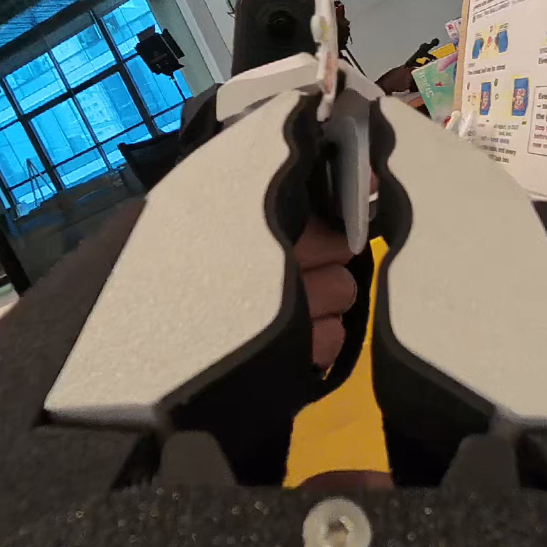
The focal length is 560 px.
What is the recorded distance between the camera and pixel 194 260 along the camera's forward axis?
0.085 meters

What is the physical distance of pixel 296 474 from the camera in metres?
0.441

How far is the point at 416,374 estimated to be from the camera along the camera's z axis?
0.071m

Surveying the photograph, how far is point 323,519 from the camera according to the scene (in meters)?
0.057

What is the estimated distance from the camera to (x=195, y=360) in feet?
0.241
